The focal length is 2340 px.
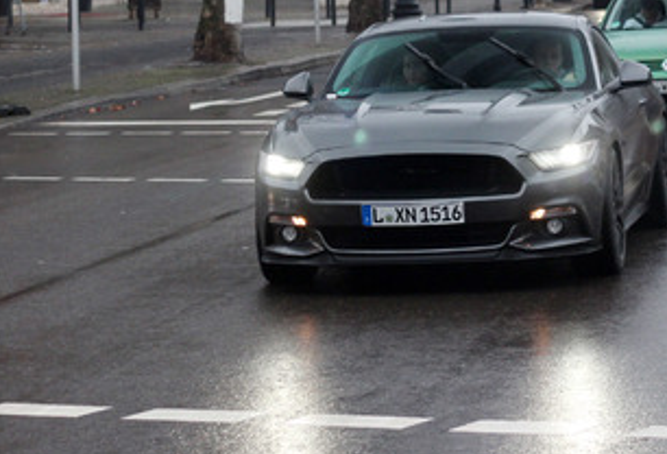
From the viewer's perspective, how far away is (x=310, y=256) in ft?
40.3

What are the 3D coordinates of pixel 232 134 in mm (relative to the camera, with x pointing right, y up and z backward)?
(-1051, 962, -24308)

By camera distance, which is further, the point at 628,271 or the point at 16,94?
the point at 16,94

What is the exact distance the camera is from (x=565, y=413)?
8846 millimetres

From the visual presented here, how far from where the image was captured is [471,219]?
1200cm

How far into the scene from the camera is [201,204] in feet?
56.8

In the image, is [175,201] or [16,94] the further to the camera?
[16,94]

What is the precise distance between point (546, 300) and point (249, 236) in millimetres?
3535

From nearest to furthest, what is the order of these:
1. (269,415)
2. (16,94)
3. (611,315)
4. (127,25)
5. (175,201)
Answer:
1. (269,415)
2. (611,315)
3. (175,201)
4. (16,94)
5. (127,25)

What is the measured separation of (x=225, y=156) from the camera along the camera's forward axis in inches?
851

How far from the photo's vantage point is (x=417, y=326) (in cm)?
1125

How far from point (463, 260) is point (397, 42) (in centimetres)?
232

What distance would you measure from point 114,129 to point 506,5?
49780 millimetres

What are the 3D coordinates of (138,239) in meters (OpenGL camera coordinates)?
(-1.26, -0.08, -15.22)

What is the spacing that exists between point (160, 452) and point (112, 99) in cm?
2201

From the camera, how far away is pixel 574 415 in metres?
8.80

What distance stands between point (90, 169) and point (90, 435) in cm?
1210

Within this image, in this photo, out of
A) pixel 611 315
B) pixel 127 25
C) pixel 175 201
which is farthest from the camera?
pixel 127 25

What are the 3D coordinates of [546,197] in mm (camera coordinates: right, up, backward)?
(1095, 151, -12020)

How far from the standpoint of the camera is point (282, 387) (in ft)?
31.6

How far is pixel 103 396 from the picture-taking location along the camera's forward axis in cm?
953

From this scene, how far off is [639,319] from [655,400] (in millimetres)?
2172

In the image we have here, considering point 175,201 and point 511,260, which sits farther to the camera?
point 175,201
